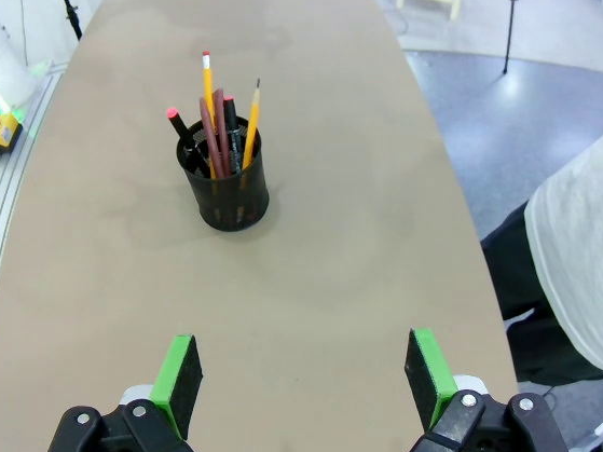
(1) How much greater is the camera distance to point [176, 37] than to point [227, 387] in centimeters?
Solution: Subtracting the depth of point [227, 387] from that of point [176, 37] gives 27.9 centimeters.
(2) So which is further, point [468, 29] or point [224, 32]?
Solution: Looking at point [468, 29] and point [224, 32], the one further back is point [468, 29].
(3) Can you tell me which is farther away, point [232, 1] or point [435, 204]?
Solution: Measured from the camera, the farther of point [232, 1] and point [435, 204] is point [232, 1].
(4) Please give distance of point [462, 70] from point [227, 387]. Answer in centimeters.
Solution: The vector from point [462, 70] to point [227, 387] has a length of 221.9 centimeters.
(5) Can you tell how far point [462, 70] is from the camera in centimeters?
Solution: Looking through the camera, point [462, 70] is about 202.2 centimeters away.
